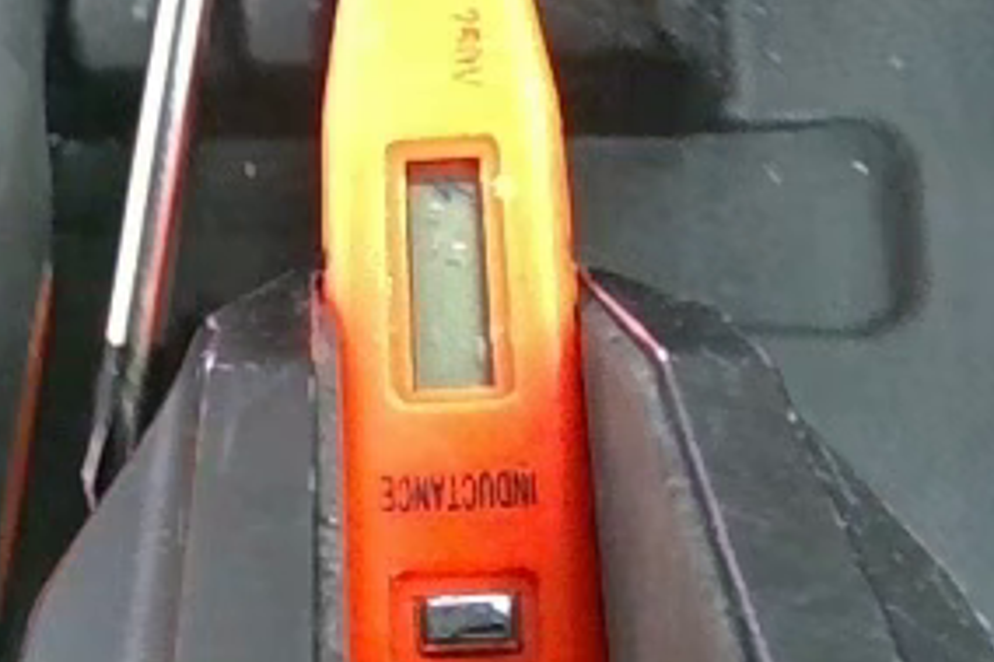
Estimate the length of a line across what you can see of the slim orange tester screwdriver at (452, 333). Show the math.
Physical span ≈ 1.6 cm
Edges: (337, 337), (578, 329)
Span in the image = √((578 − 337)² + (337 − 329)²) = 241 px
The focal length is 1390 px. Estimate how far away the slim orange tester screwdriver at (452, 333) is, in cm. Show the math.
Distance from the camera = focal length × physical span ÷ span in the image = 1390 × 1.6 ÷ 241 = 9.2 cm
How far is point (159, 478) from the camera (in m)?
0.074
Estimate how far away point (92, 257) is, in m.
0.126
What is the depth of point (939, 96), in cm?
11.9
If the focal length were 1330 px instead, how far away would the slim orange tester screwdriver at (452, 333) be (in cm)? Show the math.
Distance from the camera = focal length × physical span ÷ span in the image = 1330 × 1.6 ÷ 241 = 8.8 cm
